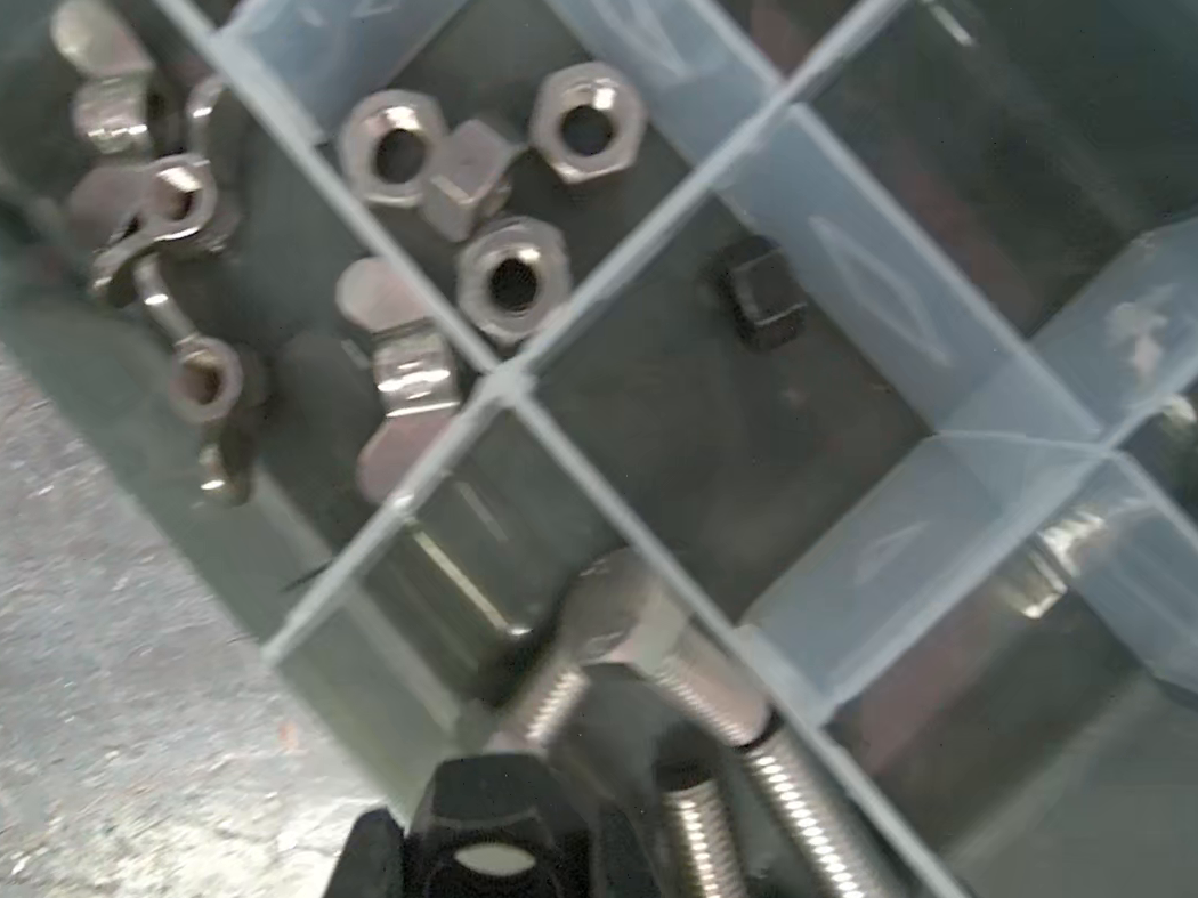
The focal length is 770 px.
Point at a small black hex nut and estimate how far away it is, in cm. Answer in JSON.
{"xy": [761, 292], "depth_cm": 16.0}
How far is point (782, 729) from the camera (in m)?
0.166
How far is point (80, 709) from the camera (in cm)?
19.4
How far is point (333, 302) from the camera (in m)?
0.186
